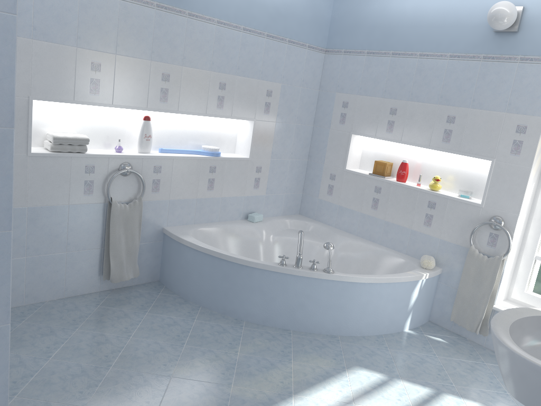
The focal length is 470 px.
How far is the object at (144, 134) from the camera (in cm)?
345.2
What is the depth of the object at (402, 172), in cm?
391.8
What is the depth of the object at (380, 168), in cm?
408.2
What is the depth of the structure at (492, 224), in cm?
332.3
